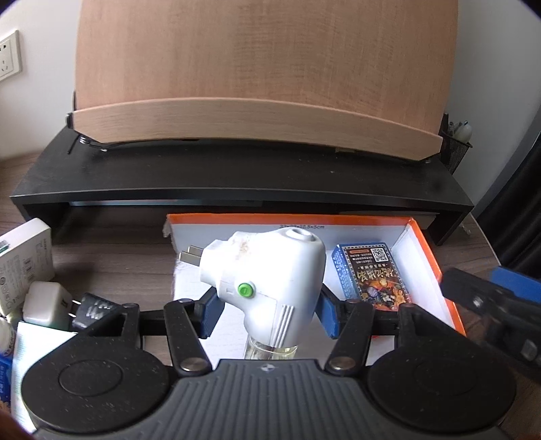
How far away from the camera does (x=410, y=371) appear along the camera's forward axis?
1.99 inches

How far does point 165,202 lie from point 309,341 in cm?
19.5

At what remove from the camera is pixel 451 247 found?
27.6cm

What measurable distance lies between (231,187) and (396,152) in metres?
0.171

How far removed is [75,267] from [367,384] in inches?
10.00

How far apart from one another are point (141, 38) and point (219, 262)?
198 mm

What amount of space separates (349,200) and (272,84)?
4.65 inches

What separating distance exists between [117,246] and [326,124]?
0.739 ft

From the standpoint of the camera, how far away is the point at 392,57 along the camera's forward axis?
0.178 metres

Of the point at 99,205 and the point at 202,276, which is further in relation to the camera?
the point at 99,205

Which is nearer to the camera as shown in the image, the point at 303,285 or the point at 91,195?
the point at 303,285

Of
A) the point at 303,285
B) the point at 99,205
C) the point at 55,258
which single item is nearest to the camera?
the point at 303,285

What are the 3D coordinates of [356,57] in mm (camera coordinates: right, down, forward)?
(79, -158, 179)

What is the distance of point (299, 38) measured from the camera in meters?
0.166

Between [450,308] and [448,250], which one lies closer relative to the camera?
[450,308]

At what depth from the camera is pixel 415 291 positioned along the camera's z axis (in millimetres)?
212

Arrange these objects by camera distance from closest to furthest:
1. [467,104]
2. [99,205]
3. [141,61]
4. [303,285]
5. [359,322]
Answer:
[359,322], [303,285], [141,61], [99,205], [467,104]

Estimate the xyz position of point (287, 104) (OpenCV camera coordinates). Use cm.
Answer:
(1.5, -10.5, 18.9)

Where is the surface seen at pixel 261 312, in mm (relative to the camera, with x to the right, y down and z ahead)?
(-3, 39, 116)

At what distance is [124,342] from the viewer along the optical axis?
2.51 inches

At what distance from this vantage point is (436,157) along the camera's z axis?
0.885 feet

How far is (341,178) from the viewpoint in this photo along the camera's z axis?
20.1cm

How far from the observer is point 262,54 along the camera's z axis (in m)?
0.173
